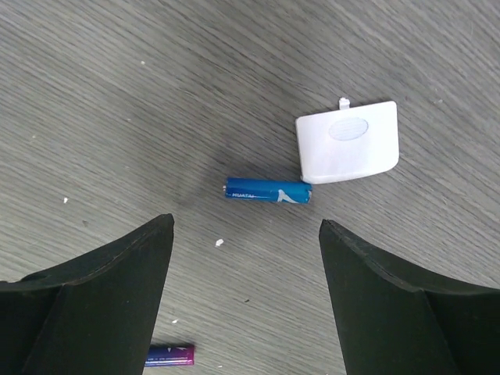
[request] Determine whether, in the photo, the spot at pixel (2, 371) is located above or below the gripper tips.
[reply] below
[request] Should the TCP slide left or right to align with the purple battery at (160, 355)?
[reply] left
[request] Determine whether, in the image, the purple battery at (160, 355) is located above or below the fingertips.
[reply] below
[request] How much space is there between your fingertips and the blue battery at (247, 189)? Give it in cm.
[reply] 1.7
